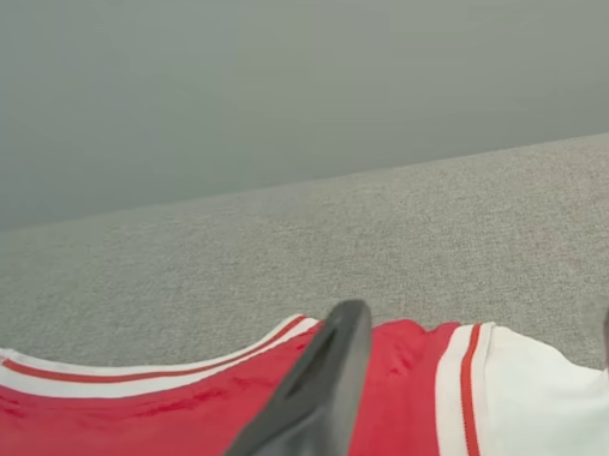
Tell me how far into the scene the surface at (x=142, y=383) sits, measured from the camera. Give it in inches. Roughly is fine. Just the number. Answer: 11
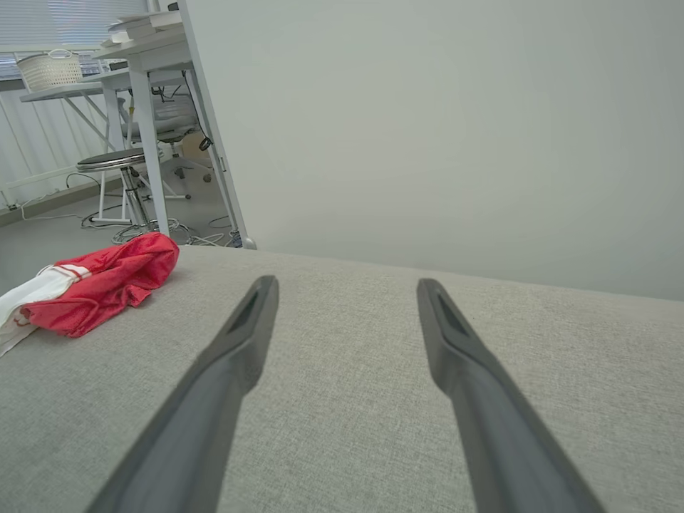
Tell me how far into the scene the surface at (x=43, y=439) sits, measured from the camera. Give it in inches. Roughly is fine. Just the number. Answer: 11
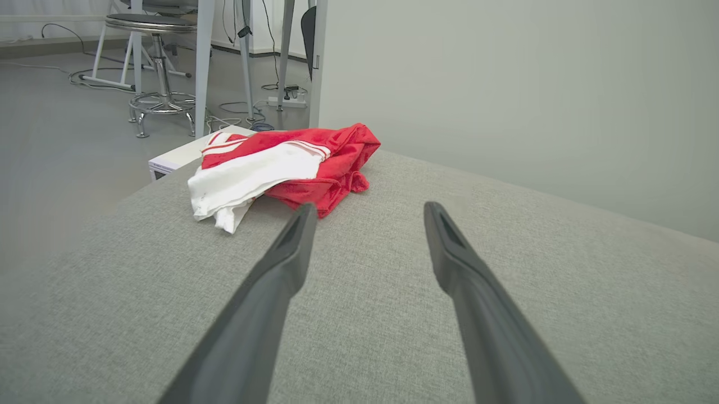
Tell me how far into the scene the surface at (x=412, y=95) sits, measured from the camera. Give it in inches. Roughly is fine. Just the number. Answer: 27
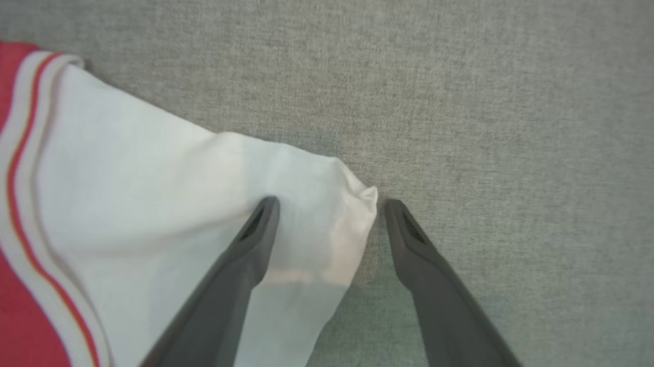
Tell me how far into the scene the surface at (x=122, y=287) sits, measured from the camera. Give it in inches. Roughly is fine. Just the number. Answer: 4
